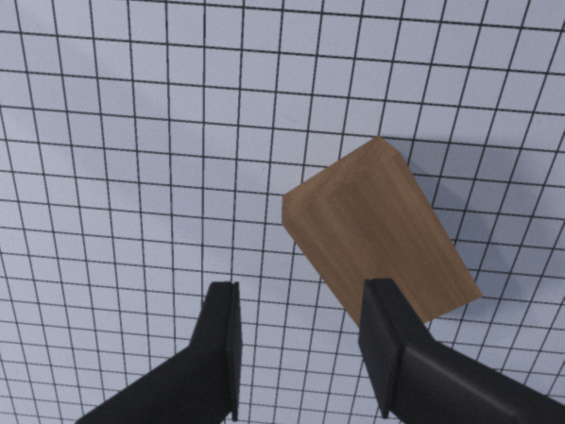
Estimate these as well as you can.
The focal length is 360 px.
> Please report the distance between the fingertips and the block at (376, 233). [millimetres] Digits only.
72
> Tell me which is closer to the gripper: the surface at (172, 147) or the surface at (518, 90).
surface at (172, 147)
